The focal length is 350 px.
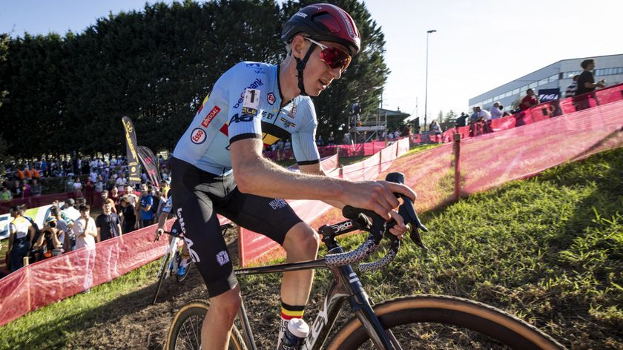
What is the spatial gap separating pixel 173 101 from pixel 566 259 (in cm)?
3673

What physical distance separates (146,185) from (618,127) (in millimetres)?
13853

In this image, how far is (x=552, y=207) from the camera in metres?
4.54

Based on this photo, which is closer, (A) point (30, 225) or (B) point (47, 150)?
(A) point (30, 225)

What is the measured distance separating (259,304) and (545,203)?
4113 millimetres

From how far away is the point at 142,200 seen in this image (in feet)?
40.4

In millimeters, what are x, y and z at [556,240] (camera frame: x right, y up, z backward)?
(2638, -706, -3736)

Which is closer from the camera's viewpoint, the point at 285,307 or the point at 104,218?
the point at 285,307

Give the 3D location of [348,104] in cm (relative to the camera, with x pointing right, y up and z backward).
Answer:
(376, 710, -3481)

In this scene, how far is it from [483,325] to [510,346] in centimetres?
11

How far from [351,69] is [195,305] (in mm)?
33602

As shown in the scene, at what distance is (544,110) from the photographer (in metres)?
11.7

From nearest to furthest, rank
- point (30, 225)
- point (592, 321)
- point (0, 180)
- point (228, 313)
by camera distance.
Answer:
point (228, 313) < point (592, 321) < point (30, 225) < point (0, 180)

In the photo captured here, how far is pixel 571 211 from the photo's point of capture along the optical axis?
168 inches

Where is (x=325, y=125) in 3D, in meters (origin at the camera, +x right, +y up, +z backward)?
(1.47, 5.03, -35.38)

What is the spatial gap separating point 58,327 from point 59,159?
43.0 m

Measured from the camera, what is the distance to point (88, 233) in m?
9.02

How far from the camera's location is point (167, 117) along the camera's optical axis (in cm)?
3597

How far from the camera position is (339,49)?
2.04 m

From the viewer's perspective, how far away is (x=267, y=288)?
15.8 feet

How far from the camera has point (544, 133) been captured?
6695 millimetres

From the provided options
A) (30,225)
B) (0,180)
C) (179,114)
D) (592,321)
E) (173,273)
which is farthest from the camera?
(179,114)

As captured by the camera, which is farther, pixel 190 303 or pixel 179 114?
pixel 179 114
